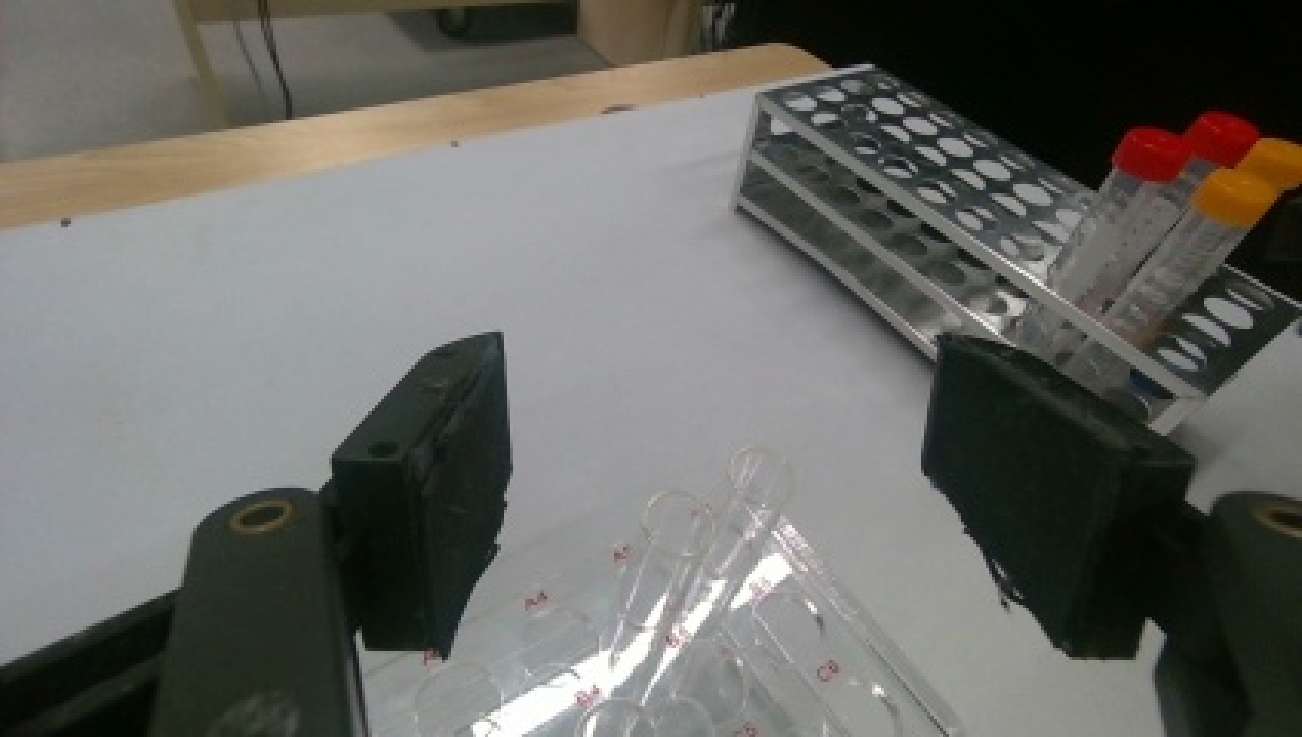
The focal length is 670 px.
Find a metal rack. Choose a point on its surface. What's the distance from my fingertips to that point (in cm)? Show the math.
Where the fingertips would meet: at (709, 380), depth ≈ 11.2 cm
Metal rack: at (919, 207), depth ≈ 30.0 cm
Forward = object depth − fingertip depth = 30.0 − 11.2 = 18.8 cm
Right of the fingertips ≈ 11.2 cm
Down from the fingertips ≈ -7.5 cm
Straight-line distance = √(forward² + right² + down²) = √(18.8² + 11.2² + (-7.5)²) = 23.1 cm
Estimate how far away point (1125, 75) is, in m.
0.908
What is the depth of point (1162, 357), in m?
0.245
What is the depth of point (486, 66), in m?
2.041
